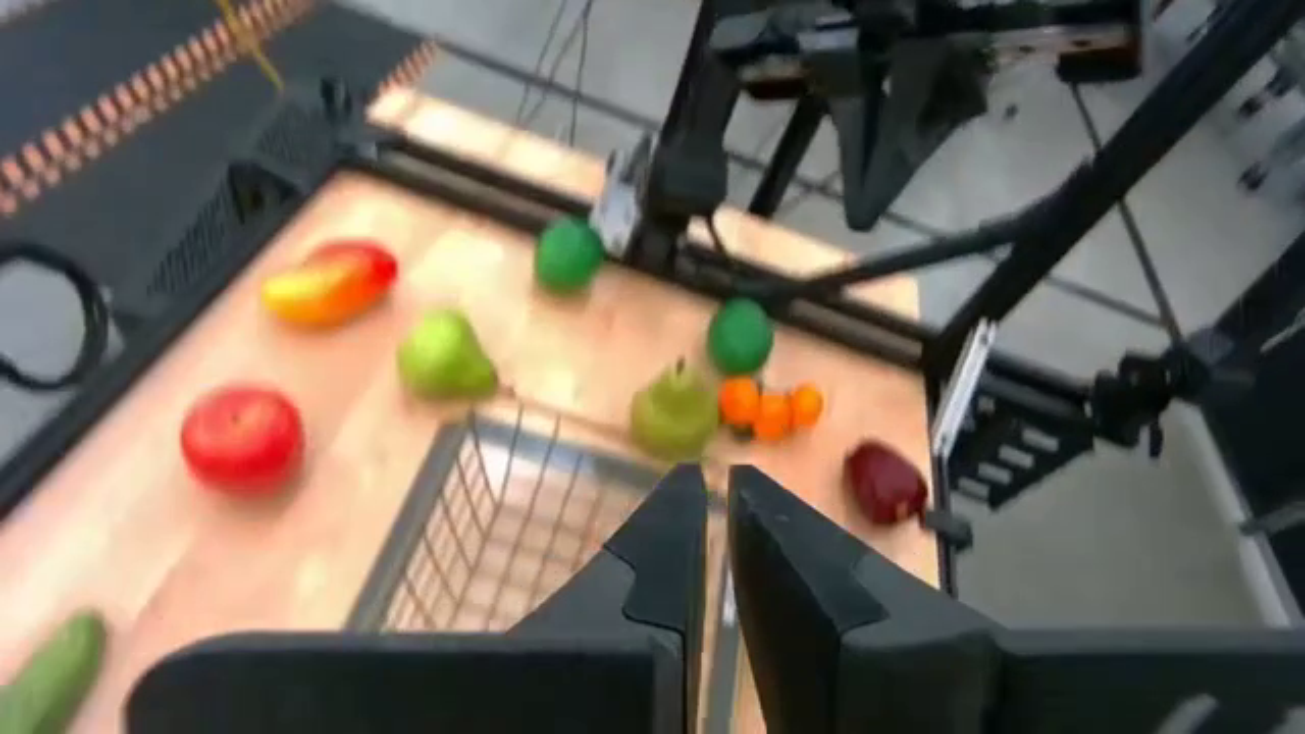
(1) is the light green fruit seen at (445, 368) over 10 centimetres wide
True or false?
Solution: false
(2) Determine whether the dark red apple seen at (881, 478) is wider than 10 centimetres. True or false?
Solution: false
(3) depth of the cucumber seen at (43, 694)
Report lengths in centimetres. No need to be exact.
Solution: 38 centimetres
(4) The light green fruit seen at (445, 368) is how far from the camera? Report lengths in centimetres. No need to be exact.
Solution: 56 centimetres
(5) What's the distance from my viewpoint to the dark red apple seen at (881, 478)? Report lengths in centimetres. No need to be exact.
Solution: 62 centimetres
